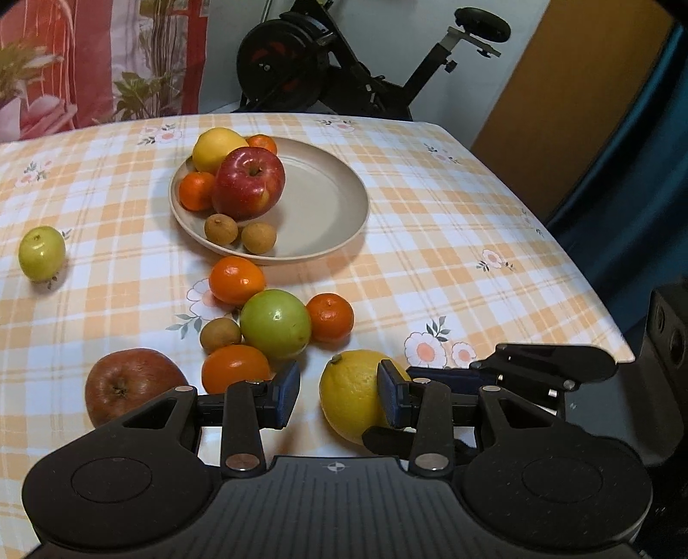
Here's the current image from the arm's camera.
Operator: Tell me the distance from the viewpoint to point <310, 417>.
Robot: 20.2 centimetres
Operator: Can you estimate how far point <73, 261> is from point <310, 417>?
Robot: 24.2 centimetres
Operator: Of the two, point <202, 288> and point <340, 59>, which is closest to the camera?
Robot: Point <202, 288>
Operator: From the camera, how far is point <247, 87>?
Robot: 124.0 centimetres
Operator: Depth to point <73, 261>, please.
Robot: 21.3 centimetres
